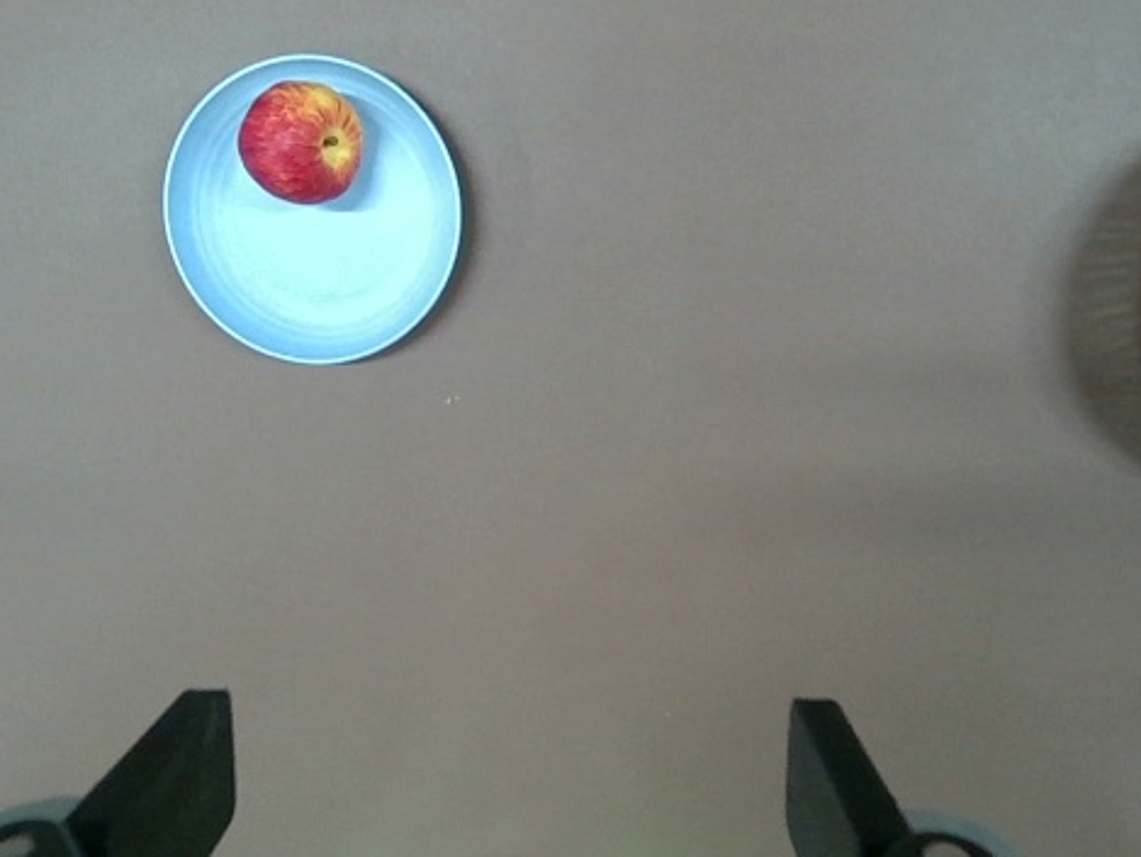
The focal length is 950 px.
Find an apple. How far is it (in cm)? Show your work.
Position in the image: (300, 137)
Opposite edges: (243, 118), (361, 165)
Size in the image = √((361 - 243)² + (165 - 118)²) = 127 px
Actual size ≈ 7.4 cm
Distance from the camera = focal length × actual size / size in the image = 950 × 7.4 / 127 = 55.4 cm
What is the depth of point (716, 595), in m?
0.67
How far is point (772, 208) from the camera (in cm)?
61.9
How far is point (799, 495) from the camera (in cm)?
65.0
